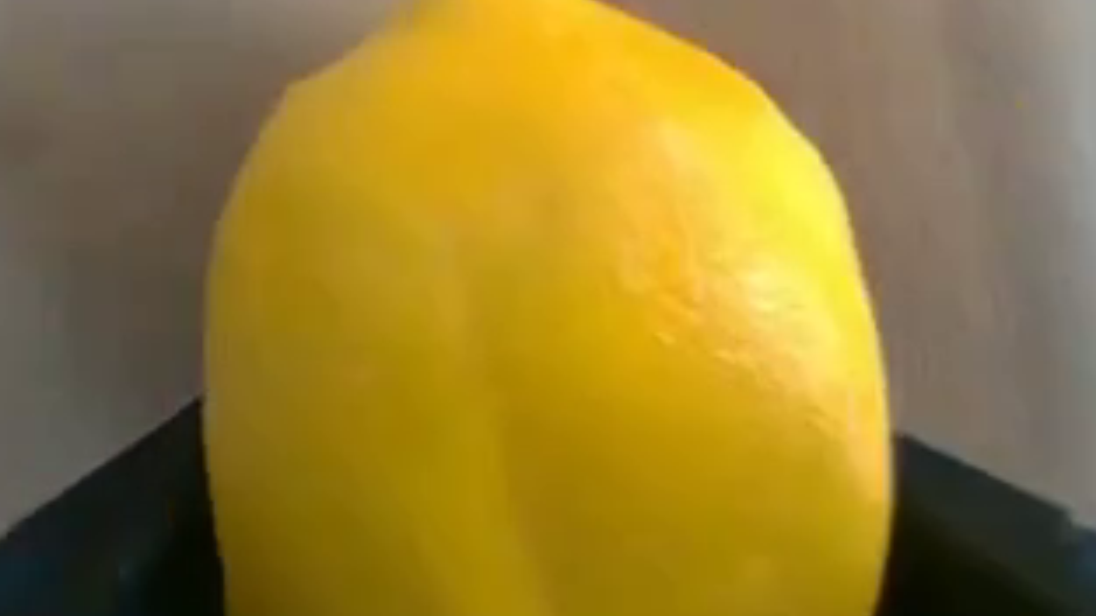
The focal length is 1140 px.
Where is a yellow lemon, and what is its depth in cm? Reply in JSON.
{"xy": [548, 411], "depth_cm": 6.9}
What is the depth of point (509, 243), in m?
0.07
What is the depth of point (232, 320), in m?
0.08
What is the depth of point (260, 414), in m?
0.07
